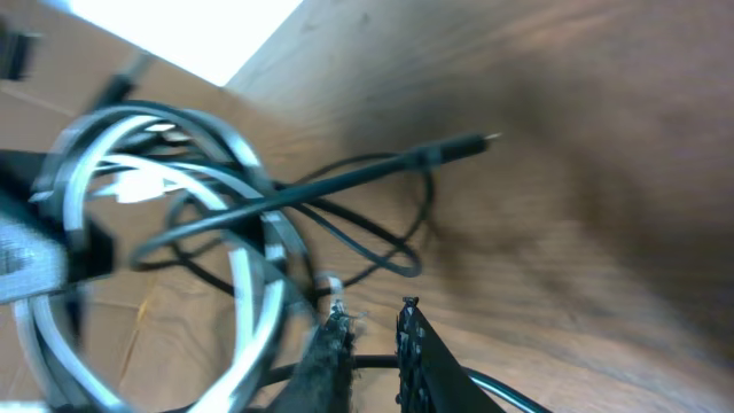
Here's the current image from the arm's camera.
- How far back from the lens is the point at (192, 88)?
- ~0.966 m
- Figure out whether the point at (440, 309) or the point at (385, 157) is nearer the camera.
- the point at (440, 309)
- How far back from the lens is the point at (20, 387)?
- ~0.725 m
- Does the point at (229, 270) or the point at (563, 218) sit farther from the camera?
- the point at (229, 270)
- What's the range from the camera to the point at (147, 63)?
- ~0.910 m
